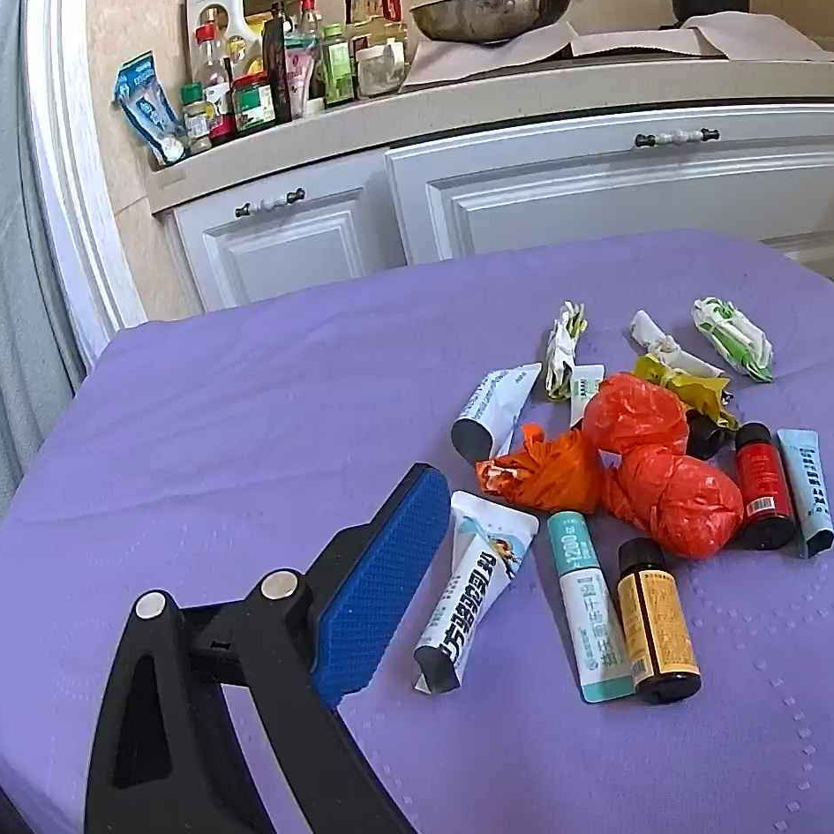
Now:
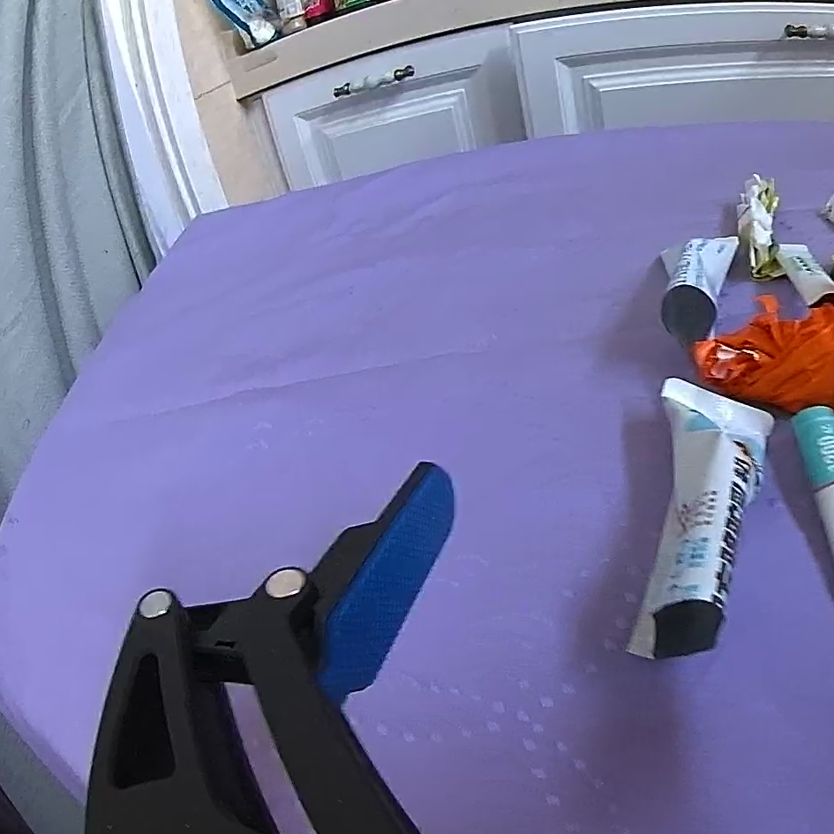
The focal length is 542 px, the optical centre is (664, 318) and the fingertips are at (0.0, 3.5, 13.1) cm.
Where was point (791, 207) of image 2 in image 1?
[600, 329]
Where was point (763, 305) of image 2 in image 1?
[526, 432]
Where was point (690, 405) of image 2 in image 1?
[467, 512]
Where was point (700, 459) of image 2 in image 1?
[460, 553]
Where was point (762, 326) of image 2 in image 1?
[526, 448]
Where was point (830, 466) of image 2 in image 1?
[568, 559]
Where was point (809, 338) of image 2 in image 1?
[556, 458]
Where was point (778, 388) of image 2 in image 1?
[539, 497]
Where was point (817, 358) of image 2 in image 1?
[564, 474]
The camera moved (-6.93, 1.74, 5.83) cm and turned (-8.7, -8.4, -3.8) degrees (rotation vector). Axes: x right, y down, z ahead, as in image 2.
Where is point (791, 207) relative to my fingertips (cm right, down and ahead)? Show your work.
Same point in image 1: (600, 329)
Lens distortion: small
Without the rotation = (600, 329) rotated by (8.7, 8.4, 3.8) degrees = (682, 245)
Shift in x = 682 - 791 = -109 px
Pixels from centre = 682 - 664 = 18 px
Depth = (focal length · move right - pixels from centre · move ahead) / shift = (542 · (-6.93) - 18 · 5.83) / (-109) = (-3756.06 - 104.94) / (-109) = -3861 / (-109) = 35.4 cm
Right of the camera ≈ 8.5 cm
Down from the camera ≈ -7.5 cm
From the fingertips = (right, down, depth) - fingertips = (8.5, -7.5, 35.4) - (0.0, 3.5, 13.1) = (8.5, -11.0, 22.3) cm
Between the fingers? no
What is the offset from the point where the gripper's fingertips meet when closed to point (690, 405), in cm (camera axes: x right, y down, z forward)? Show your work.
Same point in image 1: (467, 512)
Lens distortion: too large to triangulate
Depth by eye ≈ 19.0 cm
Right of the camera = (x - centre x) · depth / focal length = (690 - 664) · 19.0 / 542 = 0.9 cm
Down from the camera = (y - centre y) · depth / focal length = (405 - 318) · 19.0 / 542 = 3.0 cm
From the fingertips = (right, down, depth) - fingertips = (0.9, 3.0, 19.0) - (0.0, 3.5, 13.1) = (0.9, -0.5, 5.9) cm
Between the fingers? no
